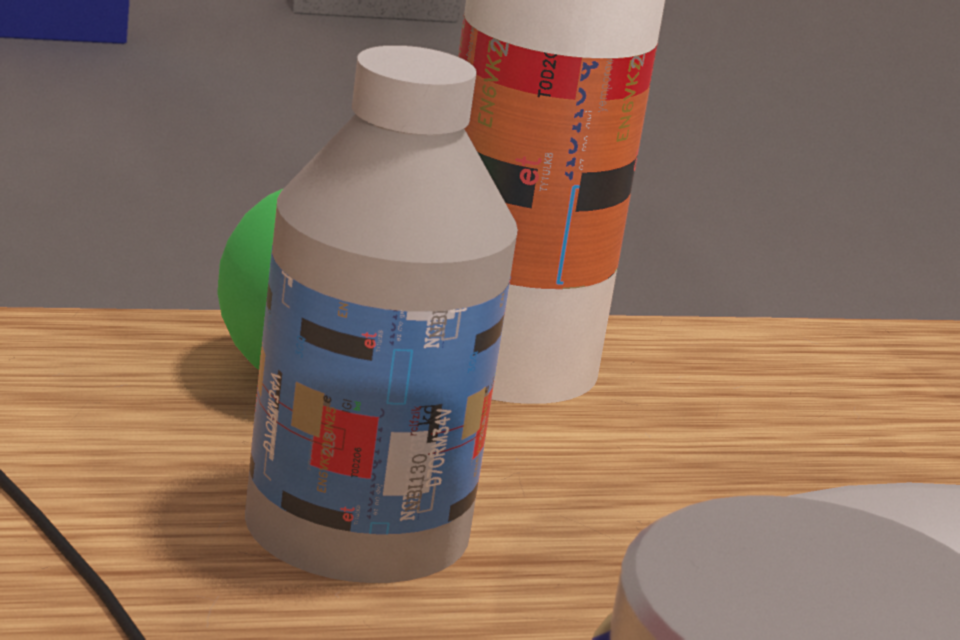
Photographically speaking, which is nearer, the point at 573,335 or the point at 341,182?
the point at 341,182

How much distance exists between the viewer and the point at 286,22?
128.97 inches

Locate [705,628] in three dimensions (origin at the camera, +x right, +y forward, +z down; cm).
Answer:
(3.5, 31.7, 4.8)

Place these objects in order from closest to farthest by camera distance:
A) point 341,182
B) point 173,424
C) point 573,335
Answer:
point 341,182 → point 173,424 → point 573,335

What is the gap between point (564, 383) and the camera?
65.5 centimetres

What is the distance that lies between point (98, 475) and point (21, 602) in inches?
2.69

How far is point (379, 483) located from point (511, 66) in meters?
0.15

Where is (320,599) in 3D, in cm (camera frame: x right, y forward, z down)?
(-4.1, 53.2, 7.2)

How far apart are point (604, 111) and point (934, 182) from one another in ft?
8.06

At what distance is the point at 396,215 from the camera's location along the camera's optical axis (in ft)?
1.66

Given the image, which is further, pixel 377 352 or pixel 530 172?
pixel 530 172

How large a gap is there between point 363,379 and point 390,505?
0.122ft

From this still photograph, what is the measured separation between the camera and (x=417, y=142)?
510 millimetres

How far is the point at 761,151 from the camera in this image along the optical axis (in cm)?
301.1

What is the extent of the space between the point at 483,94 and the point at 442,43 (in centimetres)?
269.5

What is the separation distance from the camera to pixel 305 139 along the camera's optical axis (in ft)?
9.15

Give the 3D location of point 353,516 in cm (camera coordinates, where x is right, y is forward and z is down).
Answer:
(-3.3, 53.4, 5.1)

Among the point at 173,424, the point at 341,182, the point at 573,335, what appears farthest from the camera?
the point at 573,335

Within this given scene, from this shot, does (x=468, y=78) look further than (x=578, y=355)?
No

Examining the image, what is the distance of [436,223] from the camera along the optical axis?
50.9cm

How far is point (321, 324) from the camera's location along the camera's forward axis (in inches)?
20.31

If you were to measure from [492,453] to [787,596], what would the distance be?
11.52 inches

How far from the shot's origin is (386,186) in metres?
0.51
